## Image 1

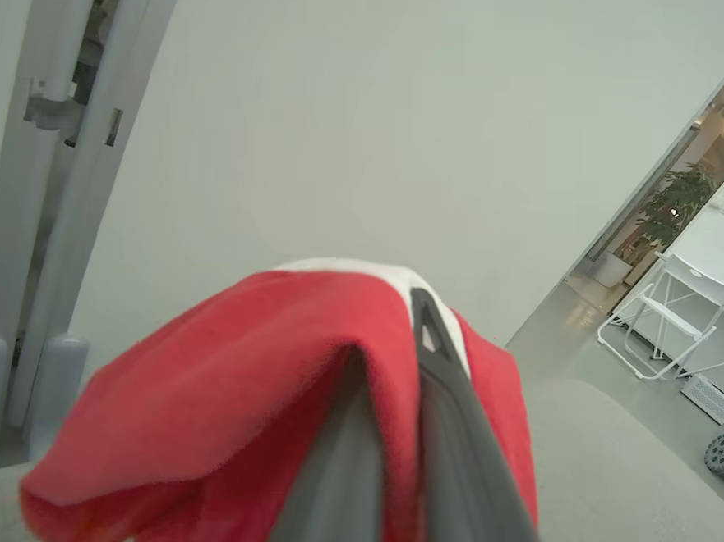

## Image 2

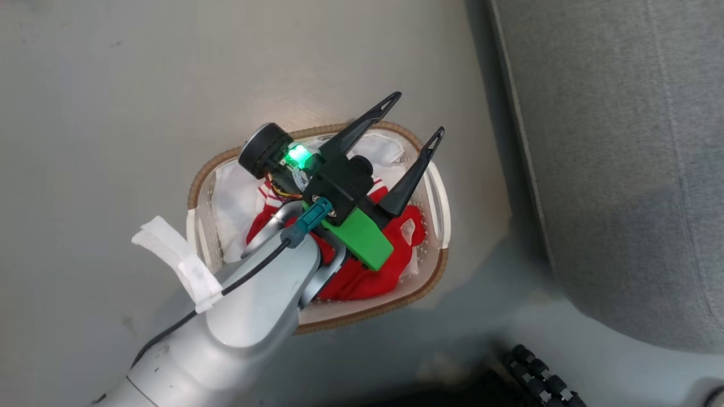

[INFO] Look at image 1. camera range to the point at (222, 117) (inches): 15.1
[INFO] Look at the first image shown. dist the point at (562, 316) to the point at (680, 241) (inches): 38.4
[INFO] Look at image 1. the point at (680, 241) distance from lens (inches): 96.2
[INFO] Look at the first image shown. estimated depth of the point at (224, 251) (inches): 18.6
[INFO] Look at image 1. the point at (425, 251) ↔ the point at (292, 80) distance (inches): 13.2
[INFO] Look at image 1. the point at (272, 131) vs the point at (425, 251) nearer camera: point at (272, 131)
